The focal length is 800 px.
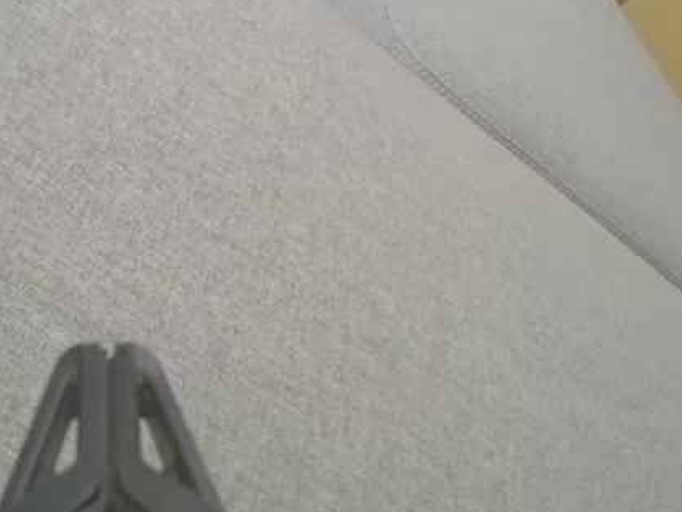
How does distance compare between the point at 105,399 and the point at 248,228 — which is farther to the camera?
the point at 248,228

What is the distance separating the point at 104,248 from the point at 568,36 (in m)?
0.750

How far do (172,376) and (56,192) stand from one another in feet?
0.170

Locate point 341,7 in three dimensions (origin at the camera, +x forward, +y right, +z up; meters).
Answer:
(0.705, -0.002, 0.206)

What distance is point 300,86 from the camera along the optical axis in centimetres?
31.0

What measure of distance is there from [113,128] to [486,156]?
0.775ft

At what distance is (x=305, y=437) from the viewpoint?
0.637ft

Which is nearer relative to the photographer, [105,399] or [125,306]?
[105,399]

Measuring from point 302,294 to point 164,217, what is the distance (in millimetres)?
45

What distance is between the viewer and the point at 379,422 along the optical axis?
216 millimetres

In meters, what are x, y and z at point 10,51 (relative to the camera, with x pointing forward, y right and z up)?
(0.201, -0.085, 0.055)

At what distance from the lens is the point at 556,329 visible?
0.324 metres

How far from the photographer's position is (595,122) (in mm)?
744

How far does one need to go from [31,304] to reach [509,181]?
28.9 centimetres

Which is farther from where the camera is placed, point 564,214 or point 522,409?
point 564,214

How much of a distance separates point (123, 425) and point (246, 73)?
219 mm

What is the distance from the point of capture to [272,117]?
0.277 meters

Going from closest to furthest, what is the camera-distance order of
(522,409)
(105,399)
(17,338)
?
(105,399) < (17,338) < (522,409)

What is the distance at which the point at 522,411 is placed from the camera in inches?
10.59

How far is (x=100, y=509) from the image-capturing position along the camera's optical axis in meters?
0.072

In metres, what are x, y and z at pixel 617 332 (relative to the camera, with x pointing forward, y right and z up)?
(0.365, 0.108, -0.032)

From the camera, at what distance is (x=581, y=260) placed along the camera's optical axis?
1.301ft

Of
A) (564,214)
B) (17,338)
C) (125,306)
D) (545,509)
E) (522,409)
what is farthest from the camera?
(564,214)
